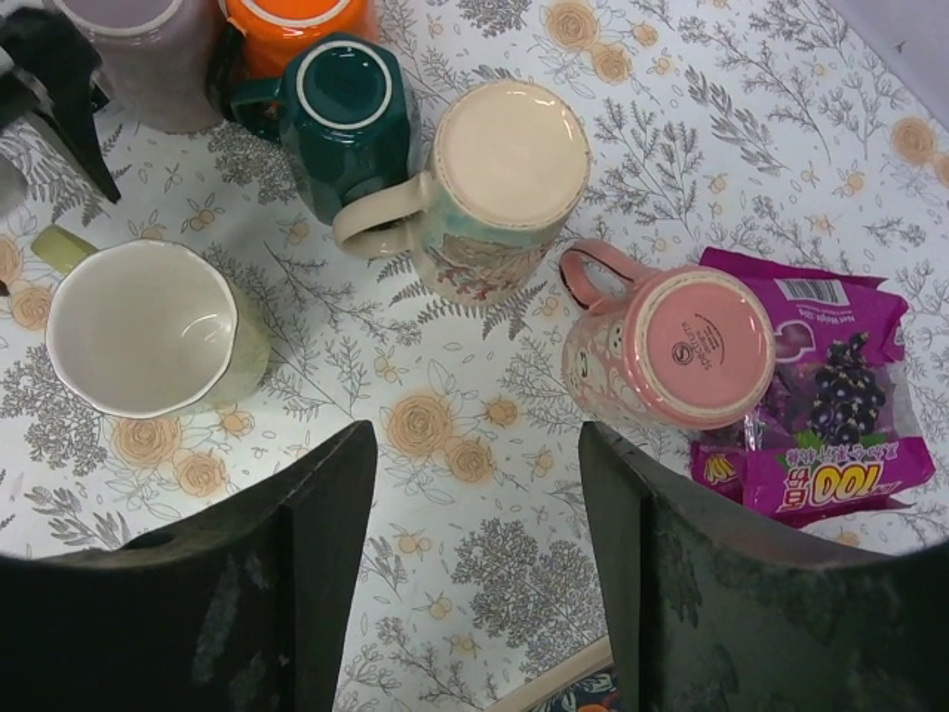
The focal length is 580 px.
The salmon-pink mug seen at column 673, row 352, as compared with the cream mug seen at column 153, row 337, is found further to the right in the image.
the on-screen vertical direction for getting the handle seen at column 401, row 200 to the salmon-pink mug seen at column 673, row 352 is down
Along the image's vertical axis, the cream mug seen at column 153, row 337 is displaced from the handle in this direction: down.
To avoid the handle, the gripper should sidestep right.
